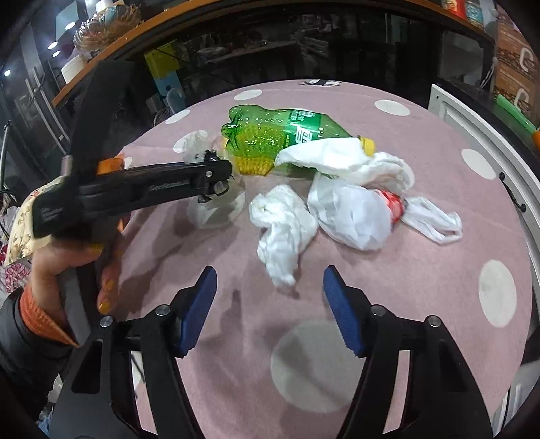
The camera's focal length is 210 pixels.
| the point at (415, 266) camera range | 5.4 inches |
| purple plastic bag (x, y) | not in view |
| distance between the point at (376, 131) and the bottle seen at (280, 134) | 6.5 inches |
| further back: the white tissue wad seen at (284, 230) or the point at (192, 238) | the point at (192, 238) |
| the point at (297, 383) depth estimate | 4.2 inches |
